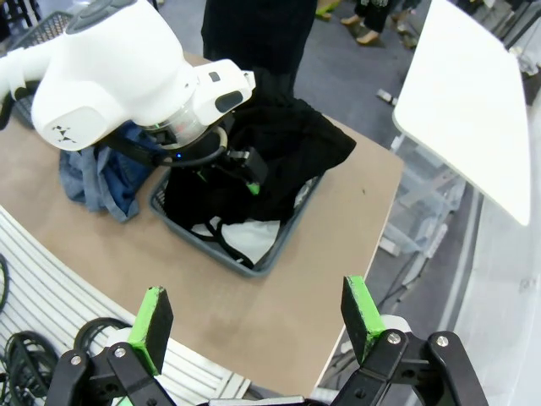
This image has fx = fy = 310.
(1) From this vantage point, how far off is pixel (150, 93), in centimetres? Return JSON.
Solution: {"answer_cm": 24.6}
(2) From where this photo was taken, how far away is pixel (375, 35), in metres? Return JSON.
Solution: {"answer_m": 2.136}
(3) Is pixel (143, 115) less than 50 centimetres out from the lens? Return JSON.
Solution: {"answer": true}
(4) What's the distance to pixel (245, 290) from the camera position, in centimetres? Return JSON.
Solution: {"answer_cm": 55.5}
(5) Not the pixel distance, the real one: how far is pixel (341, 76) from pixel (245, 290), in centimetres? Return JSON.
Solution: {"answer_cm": 186.3}
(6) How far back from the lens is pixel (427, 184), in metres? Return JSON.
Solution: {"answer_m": 1.028}
